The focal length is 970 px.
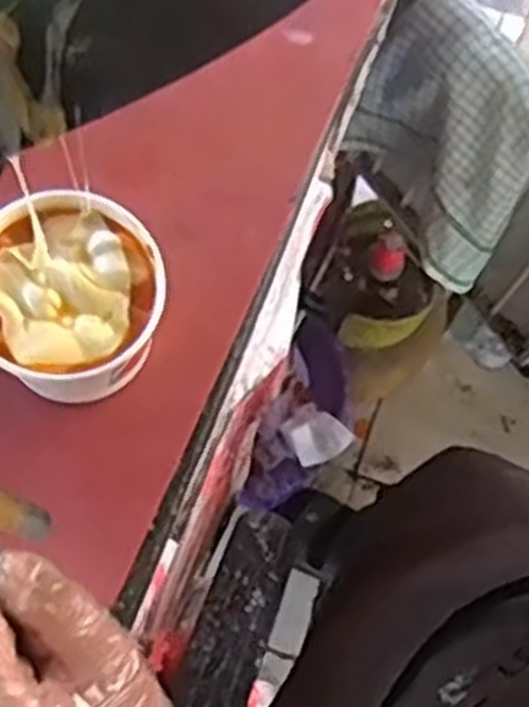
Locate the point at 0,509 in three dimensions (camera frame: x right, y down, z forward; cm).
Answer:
(-15.3, 9.1, 54.9)

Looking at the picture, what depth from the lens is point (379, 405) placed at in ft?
4.88

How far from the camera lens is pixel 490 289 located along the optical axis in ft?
3.81

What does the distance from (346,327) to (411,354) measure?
0.14 m

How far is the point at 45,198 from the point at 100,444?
14.4cm

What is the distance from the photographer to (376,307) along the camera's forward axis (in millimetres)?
1285

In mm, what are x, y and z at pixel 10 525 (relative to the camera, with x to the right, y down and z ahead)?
(-147, 100, 548)

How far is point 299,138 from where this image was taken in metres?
0.64

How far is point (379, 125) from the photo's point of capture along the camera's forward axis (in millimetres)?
1075

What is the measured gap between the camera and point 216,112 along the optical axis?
645mm

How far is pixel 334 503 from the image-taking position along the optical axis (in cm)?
144.9

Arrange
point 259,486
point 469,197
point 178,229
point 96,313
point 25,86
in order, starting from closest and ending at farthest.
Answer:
1. point 25,86
2. point 96,313
3. point 178,229
4. point 469,197
5. point 259,486

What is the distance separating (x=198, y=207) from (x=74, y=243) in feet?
0.38

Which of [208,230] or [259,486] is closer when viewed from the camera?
[208,230]

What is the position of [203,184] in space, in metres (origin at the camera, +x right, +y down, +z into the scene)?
(-0.040, -0.107, 0.633)

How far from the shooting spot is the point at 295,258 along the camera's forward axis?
2.256ft

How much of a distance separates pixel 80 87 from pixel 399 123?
671 mm

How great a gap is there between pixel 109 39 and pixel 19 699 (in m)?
0.27

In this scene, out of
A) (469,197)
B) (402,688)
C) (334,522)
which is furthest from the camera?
(334,522)

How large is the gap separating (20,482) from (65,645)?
0.721 feet

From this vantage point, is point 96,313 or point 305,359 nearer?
point 96,313

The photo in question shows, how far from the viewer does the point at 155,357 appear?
1.903 feet

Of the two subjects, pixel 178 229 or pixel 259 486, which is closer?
pixel 178 229
